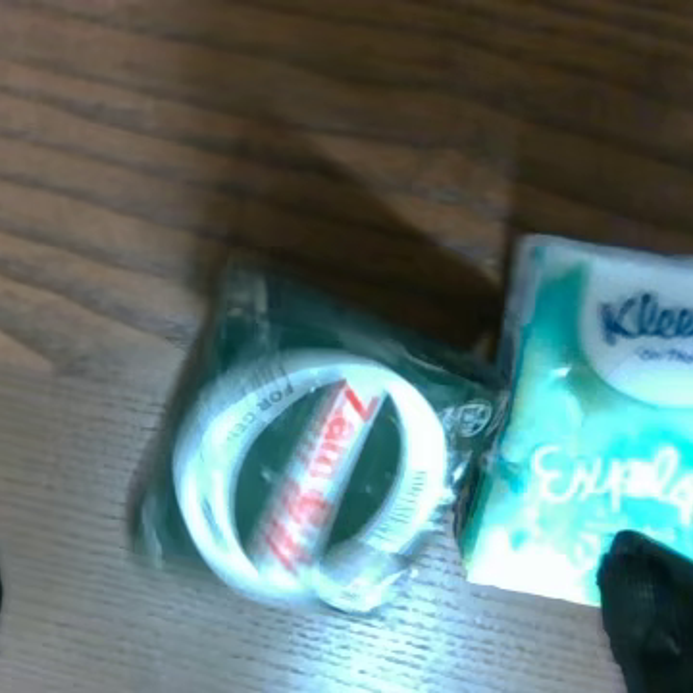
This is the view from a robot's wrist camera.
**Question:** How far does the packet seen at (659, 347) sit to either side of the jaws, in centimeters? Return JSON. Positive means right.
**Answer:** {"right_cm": 6.9}

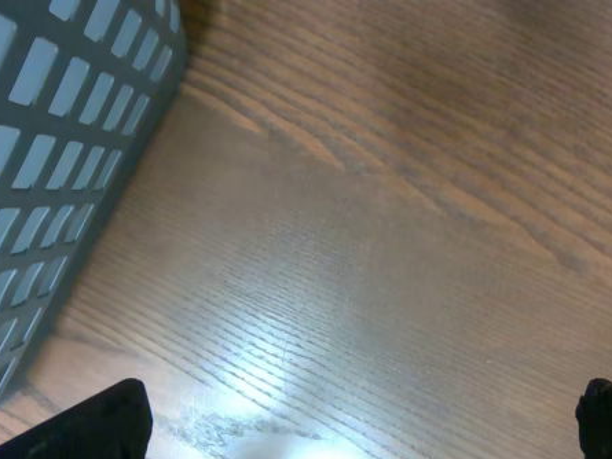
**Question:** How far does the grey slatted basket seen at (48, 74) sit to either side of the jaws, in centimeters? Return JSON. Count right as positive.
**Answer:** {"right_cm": -12.4}

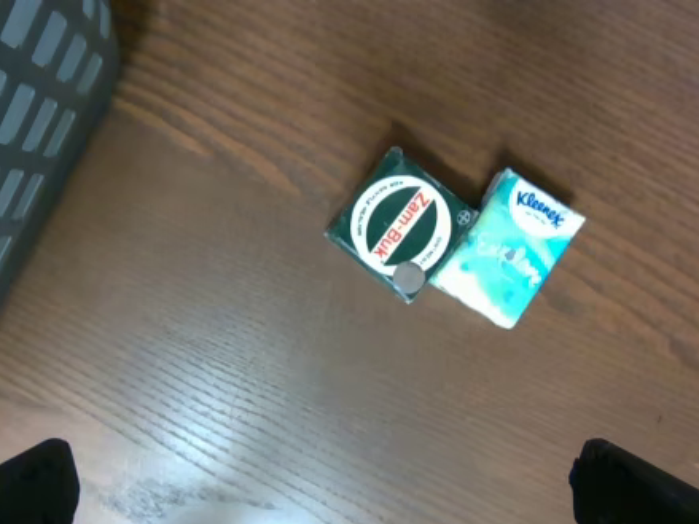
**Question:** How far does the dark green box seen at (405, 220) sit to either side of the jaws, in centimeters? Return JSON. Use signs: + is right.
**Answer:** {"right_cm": 4.8}

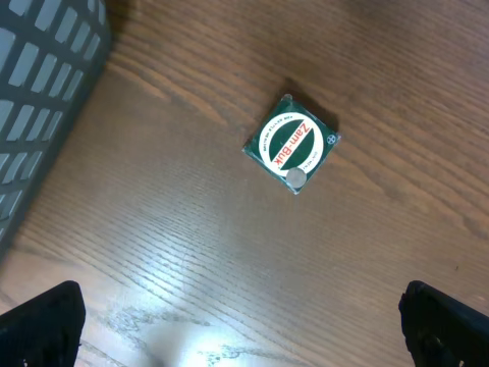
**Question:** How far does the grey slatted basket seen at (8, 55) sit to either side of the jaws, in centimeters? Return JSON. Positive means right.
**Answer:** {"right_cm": -12.2}

